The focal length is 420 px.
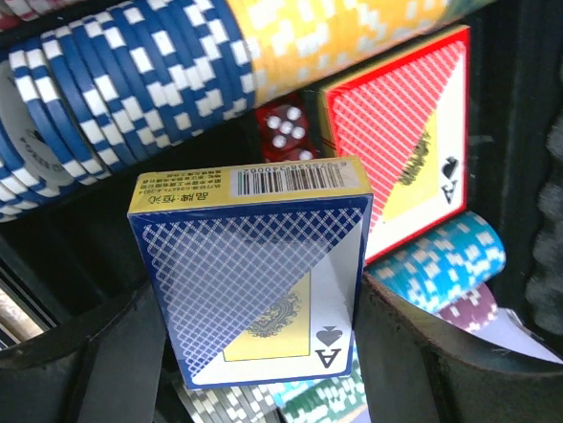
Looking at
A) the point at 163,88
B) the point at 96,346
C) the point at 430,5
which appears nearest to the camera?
the point at 96,346

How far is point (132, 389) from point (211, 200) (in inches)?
1.95

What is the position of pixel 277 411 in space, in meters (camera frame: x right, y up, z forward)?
(-0.002, -0.103, 0.213)

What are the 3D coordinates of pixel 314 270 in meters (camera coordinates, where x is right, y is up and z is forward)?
(0.009, -0.017, 0.120)

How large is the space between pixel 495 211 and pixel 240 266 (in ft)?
0.485

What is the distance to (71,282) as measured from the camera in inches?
5.17

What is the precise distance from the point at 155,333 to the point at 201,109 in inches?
2.54

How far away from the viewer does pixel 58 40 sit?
0.096 m

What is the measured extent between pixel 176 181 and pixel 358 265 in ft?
0.186

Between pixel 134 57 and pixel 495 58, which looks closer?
pixel 134 57

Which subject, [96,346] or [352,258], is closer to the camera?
[96,346]

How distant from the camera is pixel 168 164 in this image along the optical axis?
0.138 meters

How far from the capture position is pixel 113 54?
0.096 meters

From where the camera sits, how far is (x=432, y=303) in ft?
0.670

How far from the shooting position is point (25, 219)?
115mm

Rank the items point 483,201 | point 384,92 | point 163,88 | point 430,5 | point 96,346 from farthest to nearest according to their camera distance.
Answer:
point 483,201 → point 384,92 → point 430,5 → point 163,88 → point 96,346

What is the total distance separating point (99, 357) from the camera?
7.9 cm

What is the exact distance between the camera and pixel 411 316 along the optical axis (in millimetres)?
98

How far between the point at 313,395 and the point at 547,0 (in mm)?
199

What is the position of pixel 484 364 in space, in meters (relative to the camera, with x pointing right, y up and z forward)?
(0.033, -0.025, 0.068)

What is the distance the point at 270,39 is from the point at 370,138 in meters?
0.070

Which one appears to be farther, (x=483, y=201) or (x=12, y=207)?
(x=483, y=201)

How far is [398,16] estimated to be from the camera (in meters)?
0.121
